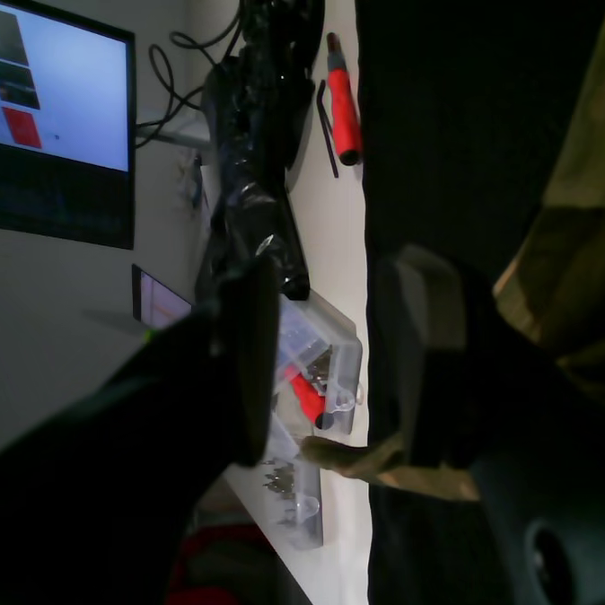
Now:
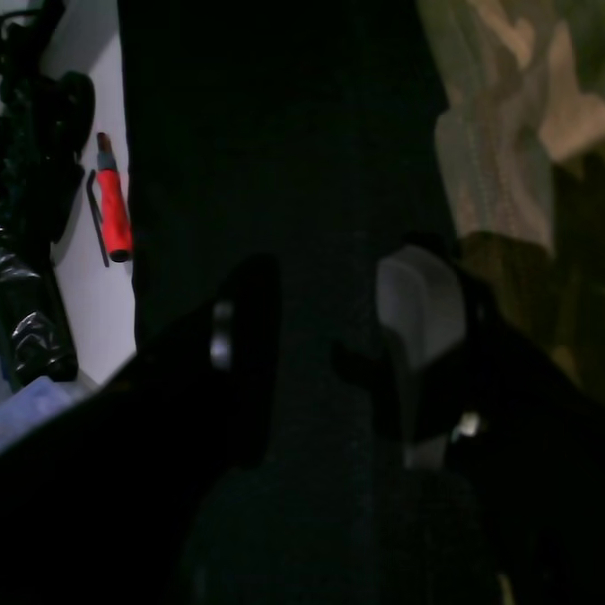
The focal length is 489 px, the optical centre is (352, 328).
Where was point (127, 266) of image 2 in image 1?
[357, 169]
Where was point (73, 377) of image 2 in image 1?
[305, 296]
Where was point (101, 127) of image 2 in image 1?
[331, 28]
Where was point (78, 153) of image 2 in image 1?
[309, 68]
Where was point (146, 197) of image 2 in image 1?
[374, 89]
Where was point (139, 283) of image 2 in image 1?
[369, 186]
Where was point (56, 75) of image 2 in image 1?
[289, 0]
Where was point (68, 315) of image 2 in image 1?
[301, 238]
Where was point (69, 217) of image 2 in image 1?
[301, 139]
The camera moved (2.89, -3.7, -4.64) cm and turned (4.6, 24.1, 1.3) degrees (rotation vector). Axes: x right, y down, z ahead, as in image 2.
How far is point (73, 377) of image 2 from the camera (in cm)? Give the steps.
Match in image 1: (305, 296)
Lens distortion: small
With the camera's turn undone = (305, 296) rotated by (-4.6, -24.1, -1.3) degrees = (74, 338)
Disparity in y = 338 − 377 = -39 px
Pixels from centre = 338 − 328 = 10 px
Depth = (focal length × move down − pixels from centre × move ahead) ÷ disparity = (489 × (-3.7) − 10 × (-4.64)) ÷ (-39) = (-1809.3 − (-46.4)) ÷ (-39) = -1762.9 ÷ (-39) = 45.2 cm
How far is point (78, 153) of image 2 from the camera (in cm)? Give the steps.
Match in image 1: (309, 68)
Lens distortion: small
With the camera's turn undone = (309, 68) rotated by (-4.6, -24.1, -1.3) degrees = (80, 89)
Disparity in y = 89 − 153 = -64 px
Pixels from centre = 89 − 328 = -239 px
Depth = (focal length × move down − pixels from centre × move ahead) ÷ disparity = (489 × (-3.7) − (-239) × (-4.64)) ÷ (-64) = (-1809.3 − 1108.96) ÷ (-64) = -2918.26 ÷ (-64) = 45.6 cm
